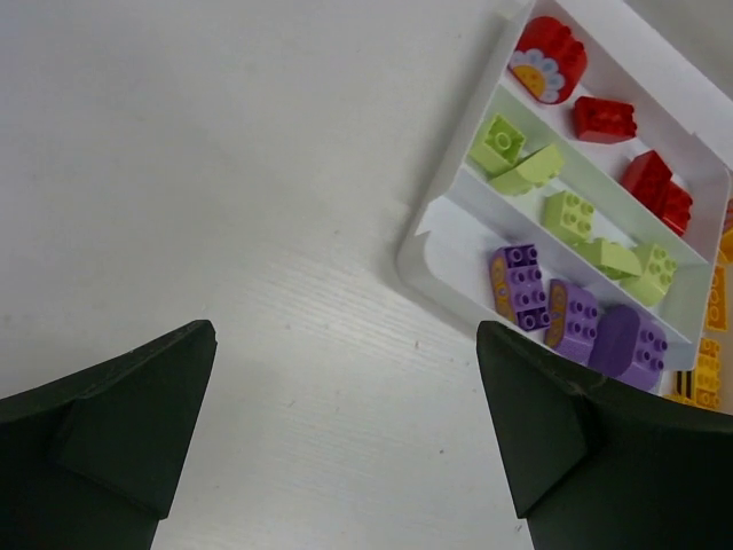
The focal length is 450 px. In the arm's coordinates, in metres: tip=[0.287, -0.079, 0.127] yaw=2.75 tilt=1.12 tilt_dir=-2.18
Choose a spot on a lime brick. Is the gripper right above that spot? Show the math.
Lime brick: at (568, 214)
Going straight down, the gripper lands at: (271, 345)
Offset right in the picture ~ 0.220 m
Offset up in the picture ~ 0.101 m
Picture right, in the arm's axes = (cos(yaw), sin(yaw)) = (cos(2.75), sin(2.75)) = (-0.924, 0.382)
Picture up, in the arm's axes = (-sin(yaw), cos(yaw)) = (-0.382, -0.924)
Move = offset right * picture right + offset up * picture up = 0.220 * (-0.924, 0.382) + 0.101 * (-0.382, -0.924) = (-0.242, -0.009) m
Target = tip + move = (0.287, -0.079) + (-0.242, -0.009) = (0.045, -0.088) m
Distance to move = sqrt((-0.242)**2 + (-0.009)**2) = 0.242 m
Lined up (within 0.02 m)? 0.242 >= 0.02, so no
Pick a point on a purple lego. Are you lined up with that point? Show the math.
Purple lego: at (570, 332)
Going straight down, the gripper lands at: (271, 345)
Offset right in the picture ~ 0.215 m
Offset up in the picture ~ 0.010 m
Picture right, in the arm's axes = (cos(yaw), sin(yaw)) = (cos(2.75), sin(2.75)) = (-0.924, 0.382)
Picture up, in the arm's axes = (-sin(yaw), cos(yaw)) = (-0.382, -0.924)
Move = offset right * picture right + offset up * picture up = 0.215 * (-0.924, 0.382) + 0.010 * (-0.382, -0.924) = (-0.202, 0.073) m
Target = tip + move = (0.287, -0.079) + (-0.202, 0.073) = (0.085, -0.006) m
Distance to move = sqrt((-0.202)**2 + 0.073**2) = 0.215 m
Lined up (within 0.02 m)? 0.215 >= 0.02, so no
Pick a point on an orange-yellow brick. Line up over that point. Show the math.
Orange-yellow brick: at (716, 317)
Going straight down, the gripper lands at: (271, 345)
Offset right in the picture ~ 0.404 m
Offset up in the picture ~ 0.027 m
Picture right, in the arm's axes = (cos(yaw), sin(yaw)) = (cos(2.75), sin(2.75)) = (-0.924, 0.382)
Picture up, in the arm's axes = (-sin(yaw), cos(yaw)) = (-0.382, -0.924)
Move = offset right * picture right + offset up * picture up = 0.404 * (-0.924, 0.382) + 0.027 * (-0.382, -0.924) = (-0.384, 0.129) m
Target = tip + move = (0.287, -0.079) + (-0.384, 0.129) = (-0.097, 0.050) m
Distance to move = sqrt((-0.384)**2 + 0.129**2) = 0.405 m
Lined up to begin with (within 0.02 m)? 0.405 >= 0.02, so no
